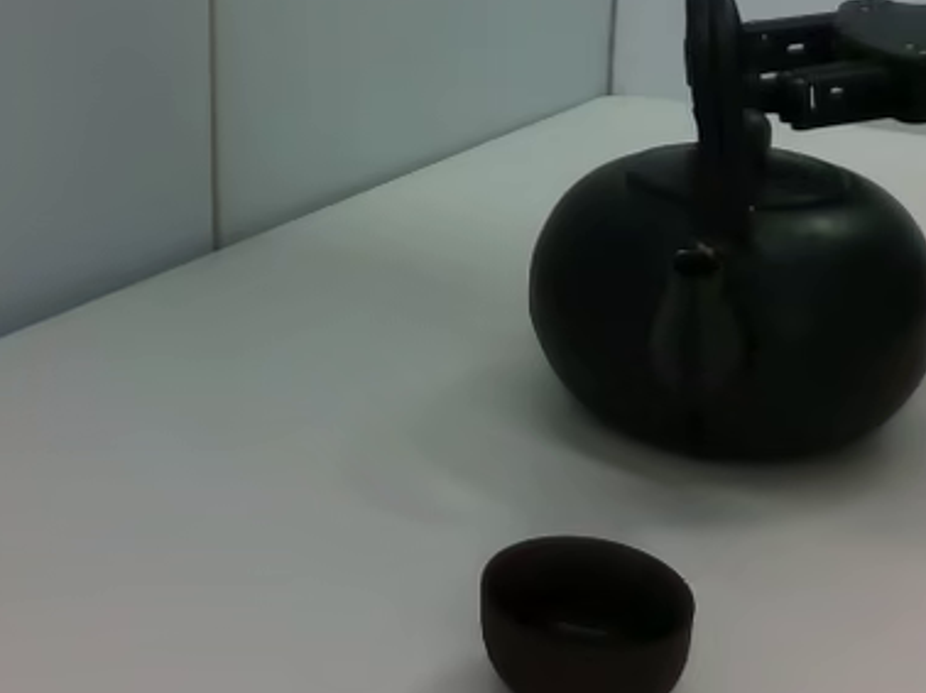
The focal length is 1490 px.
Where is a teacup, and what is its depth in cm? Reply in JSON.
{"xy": [589, 623], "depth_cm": 39.0}
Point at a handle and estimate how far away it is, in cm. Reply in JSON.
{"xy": [706, 55], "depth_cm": 48.0}
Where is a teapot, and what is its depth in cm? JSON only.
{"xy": [731, 312], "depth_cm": 45.5}
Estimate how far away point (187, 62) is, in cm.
66.6
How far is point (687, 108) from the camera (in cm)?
96.6
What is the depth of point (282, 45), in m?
0.718
